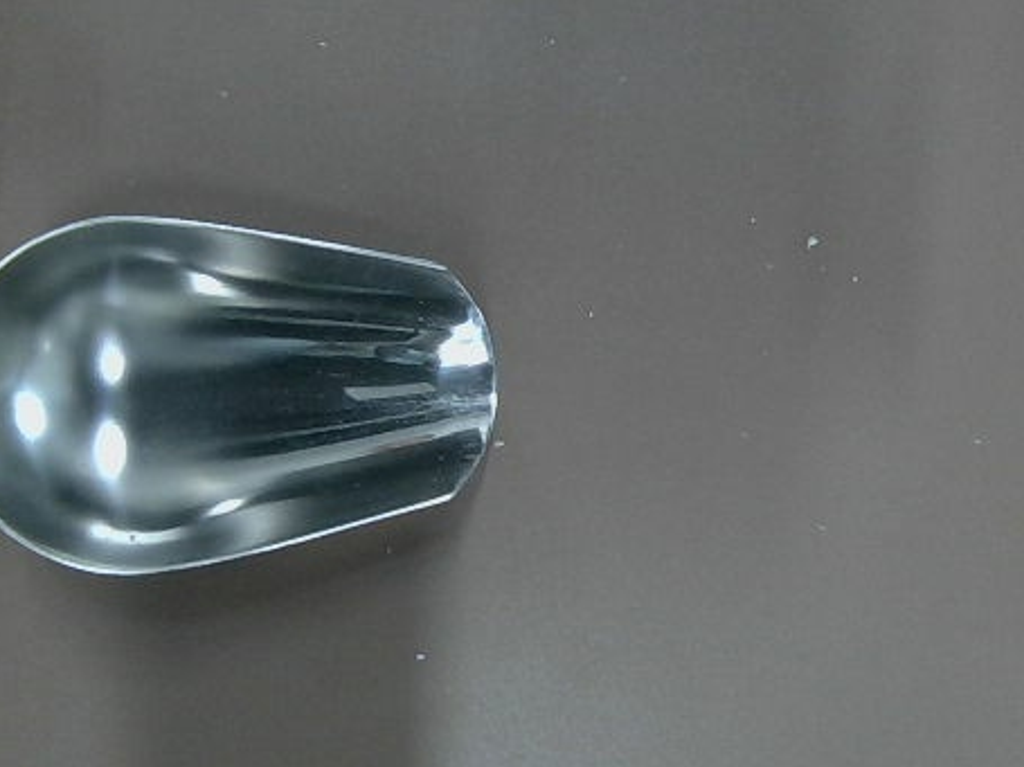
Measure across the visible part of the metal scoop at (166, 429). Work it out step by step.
Actual size ≈ 10.1 cm
Edge pixels: (166, 219), (166, 570)
Apparent size = 570 - 219 = 351 px
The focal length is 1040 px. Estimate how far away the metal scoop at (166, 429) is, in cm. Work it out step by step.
Depth = focal length × actual size / apparent size = 1040 × 10.1 / 351 = 29.9 cm
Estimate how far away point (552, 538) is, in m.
0.33
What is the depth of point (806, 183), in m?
0.32
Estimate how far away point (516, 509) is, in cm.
32.8
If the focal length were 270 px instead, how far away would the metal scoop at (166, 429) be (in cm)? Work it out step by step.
Depth = focal length × actual size / apparent size = 270 × 10.1 / 351 = 7.8 cm
